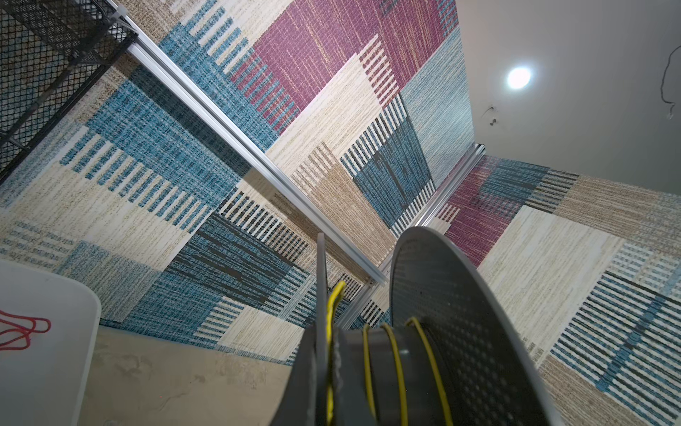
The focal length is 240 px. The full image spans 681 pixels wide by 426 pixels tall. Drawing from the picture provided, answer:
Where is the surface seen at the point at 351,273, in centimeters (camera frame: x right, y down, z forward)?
(7.9, 20.2, 76.7)

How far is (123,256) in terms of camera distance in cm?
41.5

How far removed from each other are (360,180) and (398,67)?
0.846 ft

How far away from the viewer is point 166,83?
321 millimetres

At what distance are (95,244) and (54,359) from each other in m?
0.154

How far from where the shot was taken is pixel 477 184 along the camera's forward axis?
2.637ft

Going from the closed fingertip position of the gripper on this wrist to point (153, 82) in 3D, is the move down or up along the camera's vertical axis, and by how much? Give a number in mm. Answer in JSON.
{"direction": "up", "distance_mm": 222}

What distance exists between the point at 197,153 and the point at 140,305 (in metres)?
0.296

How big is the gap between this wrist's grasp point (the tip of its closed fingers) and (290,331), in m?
0.697

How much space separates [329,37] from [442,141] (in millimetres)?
477

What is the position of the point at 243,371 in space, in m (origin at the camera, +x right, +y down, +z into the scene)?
(-0.197, 0.367, 0.566)

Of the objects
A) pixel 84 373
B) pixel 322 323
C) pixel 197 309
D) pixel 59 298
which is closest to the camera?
pixel 322 323

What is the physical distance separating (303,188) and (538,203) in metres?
0.663

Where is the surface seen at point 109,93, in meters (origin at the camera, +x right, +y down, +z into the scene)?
(-0.305, -0.148, 0.335)

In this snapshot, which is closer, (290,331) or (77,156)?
(77,156)

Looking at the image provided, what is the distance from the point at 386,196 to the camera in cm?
70.8

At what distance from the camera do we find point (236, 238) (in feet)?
1.696

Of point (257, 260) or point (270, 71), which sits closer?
point (270, 71)

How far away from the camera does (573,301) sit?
0.535 m

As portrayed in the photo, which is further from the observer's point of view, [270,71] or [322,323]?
[270,71]

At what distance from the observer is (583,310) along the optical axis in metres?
0.521

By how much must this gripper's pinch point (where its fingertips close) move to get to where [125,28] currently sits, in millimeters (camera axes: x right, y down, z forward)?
(-237, -246, 187)

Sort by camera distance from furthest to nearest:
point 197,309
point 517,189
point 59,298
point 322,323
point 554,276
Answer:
point 517,189 → point 554,276 → point 197,309 → point 59,298 → point 322,323

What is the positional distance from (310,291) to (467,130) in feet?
2.325

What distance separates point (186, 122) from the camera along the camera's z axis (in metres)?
0.392

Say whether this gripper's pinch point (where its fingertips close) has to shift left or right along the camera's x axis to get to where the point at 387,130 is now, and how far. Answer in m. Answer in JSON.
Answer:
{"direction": "right", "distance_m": 0.154}

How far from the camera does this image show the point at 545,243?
2.023 feet
